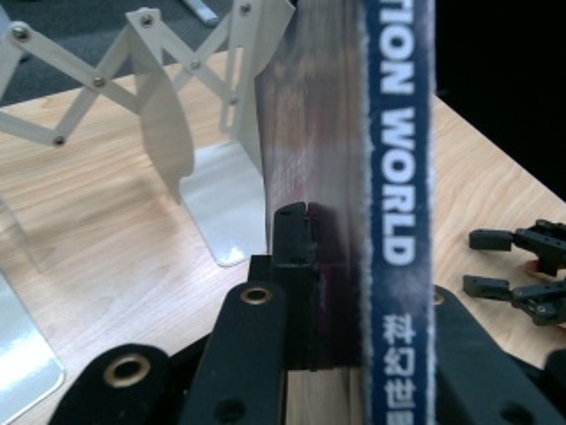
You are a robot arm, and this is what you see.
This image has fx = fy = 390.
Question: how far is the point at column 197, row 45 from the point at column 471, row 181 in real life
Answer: 1.376 metres

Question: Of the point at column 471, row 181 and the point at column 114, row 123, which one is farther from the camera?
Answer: the point at column 471, row 181

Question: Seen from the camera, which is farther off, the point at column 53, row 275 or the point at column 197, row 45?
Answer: the point at column 197, row 45

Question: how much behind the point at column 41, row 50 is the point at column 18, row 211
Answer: 0.076 metres

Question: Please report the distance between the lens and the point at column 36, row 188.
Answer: 0.336 metres

